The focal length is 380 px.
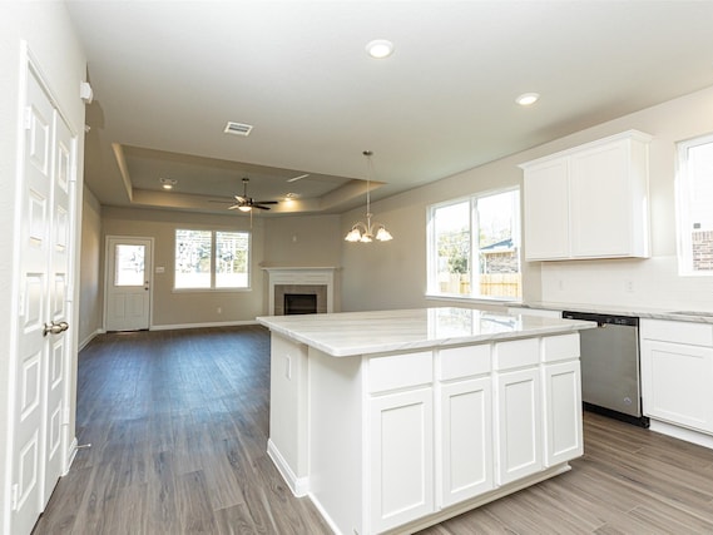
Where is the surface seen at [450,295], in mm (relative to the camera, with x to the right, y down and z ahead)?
(1392, 411, 5633)

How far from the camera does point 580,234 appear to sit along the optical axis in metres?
3.60

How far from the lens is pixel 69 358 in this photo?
7.61 feet

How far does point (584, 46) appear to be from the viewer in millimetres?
2452

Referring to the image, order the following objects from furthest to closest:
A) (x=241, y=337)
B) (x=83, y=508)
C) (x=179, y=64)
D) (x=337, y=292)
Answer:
(x=337, y=292) > (x=241, y=337) > (x=179, y=64) > (x=83, y=508)

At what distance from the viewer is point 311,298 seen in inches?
355

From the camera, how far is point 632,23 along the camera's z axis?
87.5 inches

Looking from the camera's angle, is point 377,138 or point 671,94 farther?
point 377,138

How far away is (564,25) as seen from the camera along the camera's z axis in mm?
2235

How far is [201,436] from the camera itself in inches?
113

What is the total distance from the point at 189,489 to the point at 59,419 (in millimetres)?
890

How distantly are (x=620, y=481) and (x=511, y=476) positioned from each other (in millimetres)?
776

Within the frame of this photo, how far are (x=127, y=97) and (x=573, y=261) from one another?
4.44 metres

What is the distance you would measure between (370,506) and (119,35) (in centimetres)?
294

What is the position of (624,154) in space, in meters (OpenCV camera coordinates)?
(2.29, -0.96, 3.26)

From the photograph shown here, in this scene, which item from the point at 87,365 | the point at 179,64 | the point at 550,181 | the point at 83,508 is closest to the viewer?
the point at 83,508

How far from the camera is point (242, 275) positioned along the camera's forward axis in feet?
29.4

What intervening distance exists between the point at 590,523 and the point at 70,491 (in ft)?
9.11

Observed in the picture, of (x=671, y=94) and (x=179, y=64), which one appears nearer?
(x=179, y=64)

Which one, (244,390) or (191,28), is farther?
(244,390)

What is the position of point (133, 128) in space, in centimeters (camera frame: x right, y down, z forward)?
(-220, -137, 367)

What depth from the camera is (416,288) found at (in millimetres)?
6322

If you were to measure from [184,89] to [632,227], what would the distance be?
3.84 m
